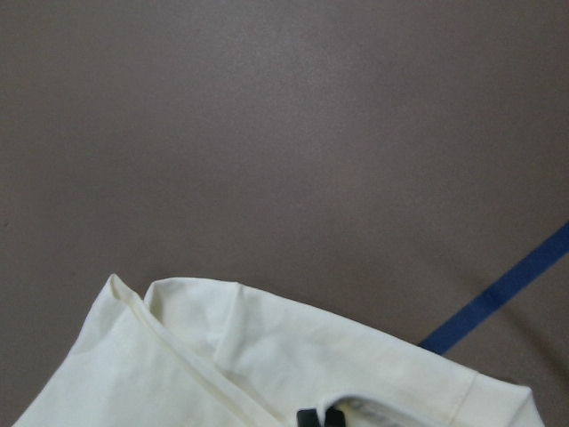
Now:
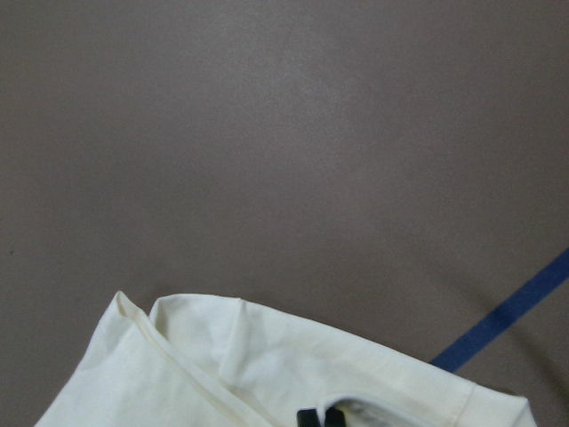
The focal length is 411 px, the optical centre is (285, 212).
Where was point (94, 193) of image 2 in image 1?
[90, 178]
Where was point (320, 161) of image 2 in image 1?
[317, 147]
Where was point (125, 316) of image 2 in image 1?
[119, 299]
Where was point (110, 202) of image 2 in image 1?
[106, 186]
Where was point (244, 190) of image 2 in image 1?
[241, 176]
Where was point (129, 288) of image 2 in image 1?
[124, 272]
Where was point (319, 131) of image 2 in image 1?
[317, 117]
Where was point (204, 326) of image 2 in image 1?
[200, 309]
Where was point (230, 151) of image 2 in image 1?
[228, 137]
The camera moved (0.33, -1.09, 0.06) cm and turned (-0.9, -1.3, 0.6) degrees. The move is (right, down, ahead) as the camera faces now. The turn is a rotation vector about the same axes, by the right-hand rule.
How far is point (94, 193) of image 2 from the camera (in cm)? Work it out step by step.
Same point in image 1: (90, 178)
Lens distortion: small
Without the rotation = (90, 178) rotated by (0.9, 1.3, -0.6) degrees = (101, 174)
Parallax in y = 174 - 193 = -19 px
Pixels from centre = 174 - 212 = -38 px
Depth = (focal length × move down - pixels from centre × move ahead) / parallax = (411 × (-1.09) - (-38) × 0.06) / (-19) = (-447.99 - (-2.28)) / (-19) = -445.71 / (-19) = 23.5 cm
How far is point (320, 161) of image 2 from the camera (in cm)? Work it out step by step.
Same point in image 1: (317, 147)
Lens distortion: small
Without the rotation = (317, 147) rotated by (0.9, 1.3, -0.6) degrees = (326, 140)
Parallax in y = 140 - 161 = -21 px
Pixels from centre = 140 - 212 = -72 px
Depth = (focal length × move down - pixels from centre × move ahead) / parallax = (411 × (-1.09) - (-72) × 0.06) / (-21) = (-447.99 - (-4.32)) / (-21) = -443.67 / (-21) = 21.1 cm
